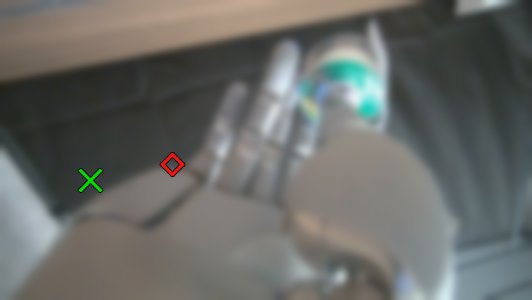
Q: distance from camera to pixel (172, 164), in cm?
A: Roughly 55.4cm from the viewpoint.
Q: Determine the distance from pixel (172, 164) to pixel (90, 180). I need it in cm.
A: About 24.3cm.
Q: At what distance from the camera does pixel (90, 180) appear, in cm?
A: Looks like 54.6cm.
